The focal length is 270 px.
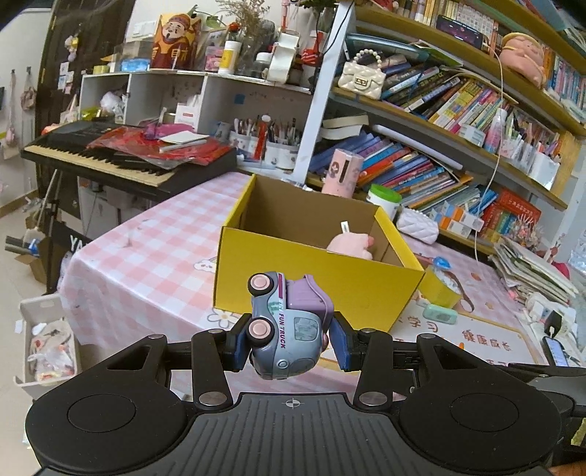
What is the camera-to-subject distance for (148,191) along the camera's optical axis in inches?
23.21

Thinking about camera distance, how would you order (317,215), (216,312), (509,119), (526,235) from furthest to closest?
(526,235), (509,119), (317,215), (216,312)

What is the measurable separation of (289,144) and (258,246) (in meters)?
0.768

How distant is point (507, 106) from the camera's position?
1.911 ft

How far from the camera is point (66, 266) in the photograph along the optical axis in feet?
3.216

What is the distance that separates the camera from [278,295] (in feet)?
0.445

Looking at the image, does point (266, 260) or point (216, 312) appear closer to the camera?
point (266, 260)

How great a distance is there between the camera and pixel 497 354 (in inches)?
14.77

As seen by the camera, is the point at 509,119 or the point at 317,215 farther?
the point at 509,119

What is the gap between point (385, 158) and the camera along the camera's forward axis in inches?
31.22

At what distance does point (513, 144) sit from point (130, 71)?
1418 mm

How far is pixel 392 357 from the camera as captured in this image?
0.079 m

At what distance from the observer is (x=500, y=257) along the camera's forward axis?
2.192 feet

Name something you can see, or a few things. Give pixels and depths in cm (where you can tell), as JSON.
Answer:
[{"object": "pink checked tablecloth", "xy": [147, 256], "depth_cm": 37.7}, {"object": "toy truck", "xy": [289, 324], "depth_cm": 12.5}, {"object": "pink plush", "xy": [352, 244], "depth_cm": 43.2}, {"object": "yellow cardboard box", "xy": [319, 276]}]

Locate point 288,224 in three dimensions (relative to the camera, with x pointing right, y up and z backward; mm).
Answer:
(-11, 52, -502)

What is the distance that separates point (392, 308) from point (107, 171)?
0.748 meters

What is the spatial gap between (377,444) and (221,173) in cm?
82.1

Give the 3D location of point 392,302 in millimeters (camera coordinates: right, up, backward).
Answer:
(122, -63, -323)
